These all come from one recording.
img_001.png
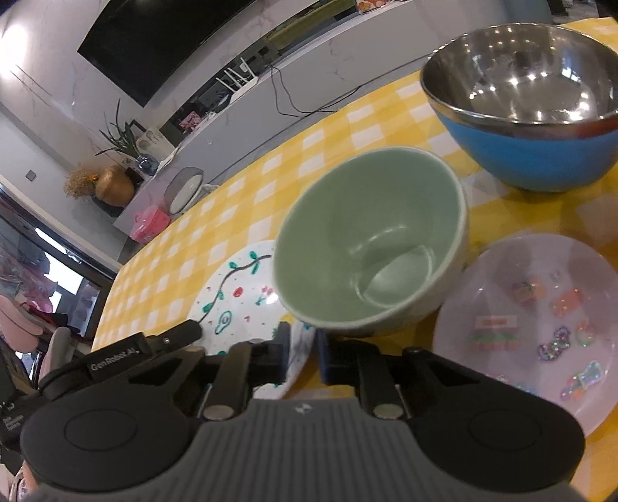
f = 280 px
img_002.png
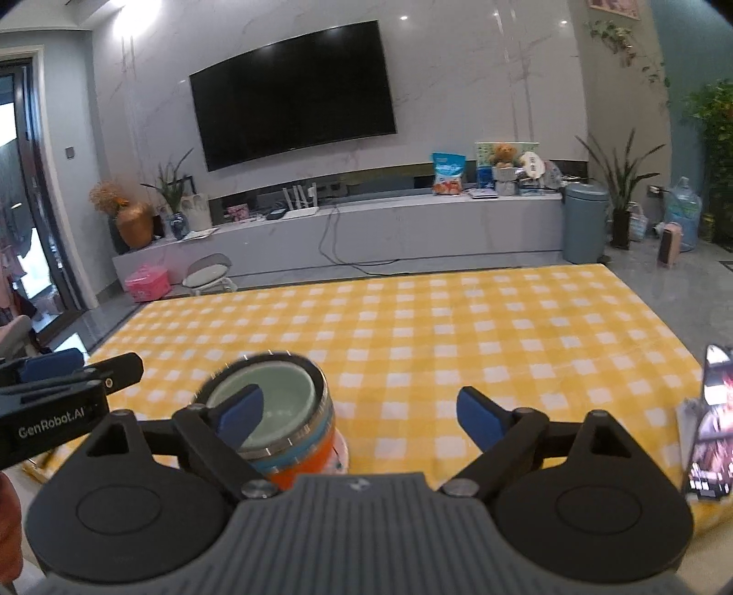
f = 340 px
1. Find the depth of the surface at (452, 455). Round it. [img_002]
The camera is 13 inches from the surface at (452, 455).
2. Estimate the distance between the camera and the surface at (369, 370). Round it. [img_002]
It's roughly 18 inches from the lens.
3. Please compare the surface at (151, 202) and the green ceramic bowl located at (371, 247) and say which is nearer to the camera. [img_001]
The green ceramic bowl located at (371, 247) sits closer.
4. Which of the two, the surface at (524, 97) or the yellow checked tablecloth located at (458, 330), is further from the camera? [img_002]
The surface at (524, 97) lies farther out.
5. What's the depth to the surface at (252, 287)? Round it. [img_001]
About 9 inches from the camera.
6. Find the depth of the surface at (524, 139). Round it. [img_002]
Close to 66 inches.
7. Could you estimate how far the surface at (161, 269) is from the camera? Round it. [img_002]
That's 82 inches.
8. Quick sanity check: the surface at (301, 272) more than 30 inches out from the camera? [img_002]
yes
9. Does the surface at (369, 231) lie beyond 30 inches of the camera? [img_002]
yes
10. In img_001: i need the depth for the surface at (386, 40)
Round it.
It's roughly 41 inches from the lens.
